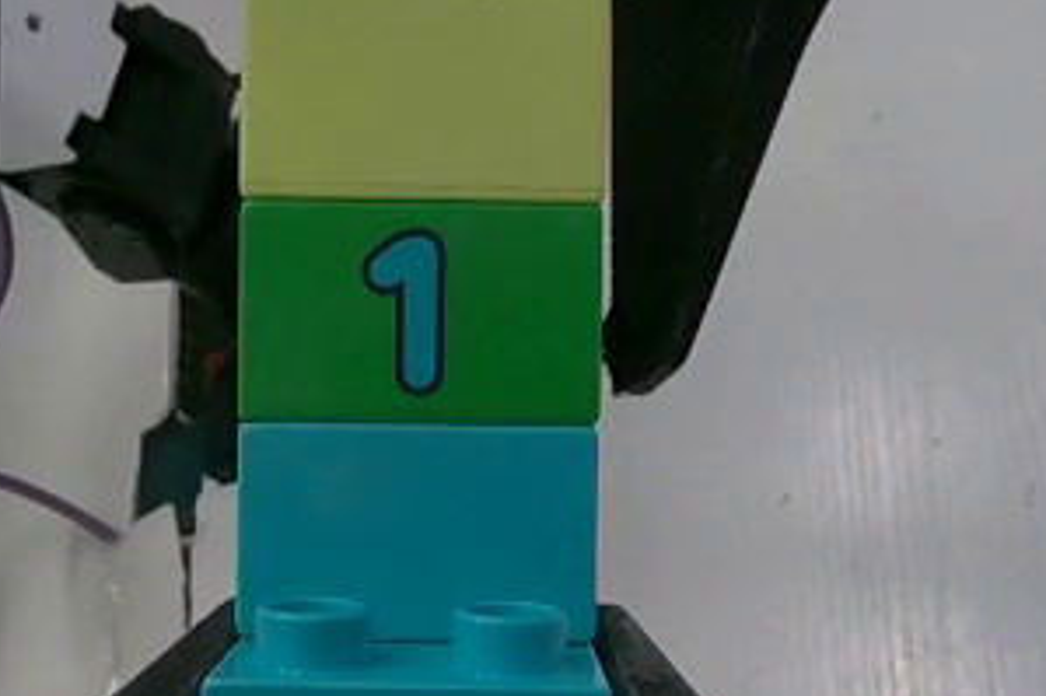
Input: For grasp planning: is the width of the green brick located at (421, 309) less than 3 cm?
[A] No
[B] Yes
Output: [B] Yes
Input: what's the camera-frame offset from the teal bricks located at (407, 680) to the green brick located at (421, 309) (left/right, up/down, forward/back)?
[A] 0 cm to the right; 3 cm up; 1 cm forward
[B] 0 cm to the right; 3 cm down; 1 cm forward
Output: [A] 0 cm to the right; 3 cm up; 1 cm forward
